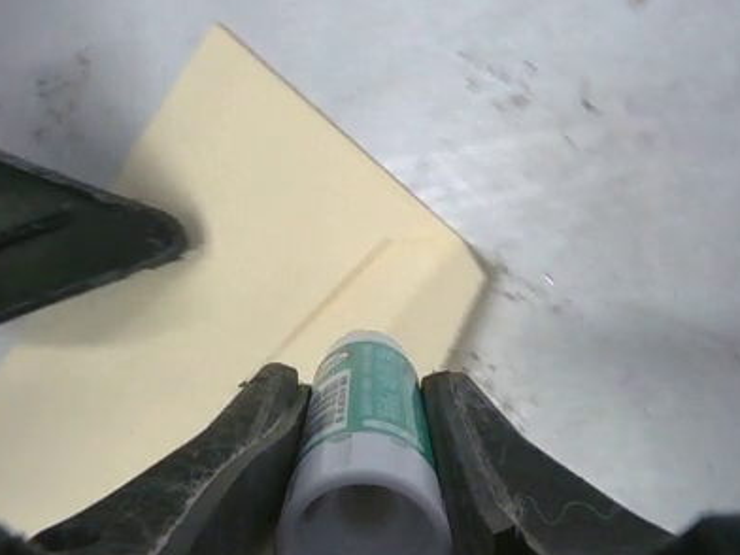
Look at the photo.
The spot at pixel (716,316) has a depth from the camera of 22 cm.
The real-world distance between the spot at pixel (6,80) and the spot at pixel (552,246) is approximately 22 cm.
Of the spot at pixel (6,80) and the spot at pixel (552,246), the camera is closer to the spot at pixel (552,246).
Between the spot at pixel (151,491) and the spot at pixel (671,521), the one more in the foreground is the spot at pixel (151,491).
The photo places the spot at pixel (476,127) at a depth of 24 cm.
The range from the camera to the spot at pixel (559,455) is 24 cm.
